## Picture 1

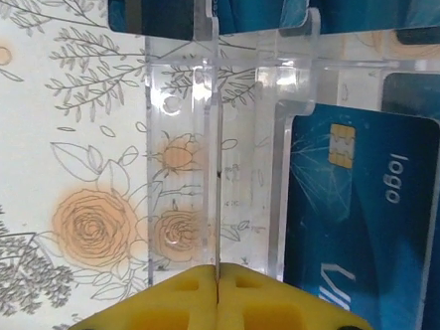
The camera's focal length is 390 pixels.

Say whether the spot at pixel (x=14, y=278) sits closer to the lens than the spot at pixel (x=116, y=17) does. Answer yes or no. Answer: no
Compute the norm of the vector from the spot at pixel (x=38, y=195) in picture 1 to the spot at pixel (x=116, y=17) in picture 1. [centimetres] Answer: 10 centimetres
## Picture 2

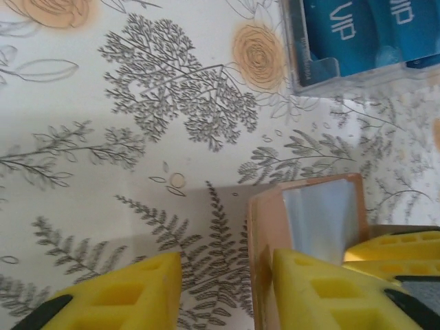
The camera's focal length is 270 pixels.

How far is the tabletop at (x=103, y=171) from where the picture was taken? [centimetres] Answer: 11 centimetres
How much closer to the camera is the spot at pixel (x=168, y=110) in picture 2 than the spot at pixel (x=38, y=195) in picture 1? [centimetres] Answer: 5 centimetres
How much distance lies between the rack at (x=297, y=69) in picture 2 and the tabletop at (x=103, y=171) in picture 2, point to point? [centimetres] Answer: 13 centimetres
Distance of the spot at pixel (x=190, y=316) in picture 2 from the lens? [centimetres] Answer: 13 centimetres
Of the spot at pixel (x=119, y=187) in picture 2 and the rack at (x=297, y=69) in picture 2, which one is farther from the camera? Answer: the rack at (x=297, y=69) in picture 2
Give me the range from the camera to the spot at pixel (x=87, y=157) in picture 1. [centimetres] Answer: 18 centimetres
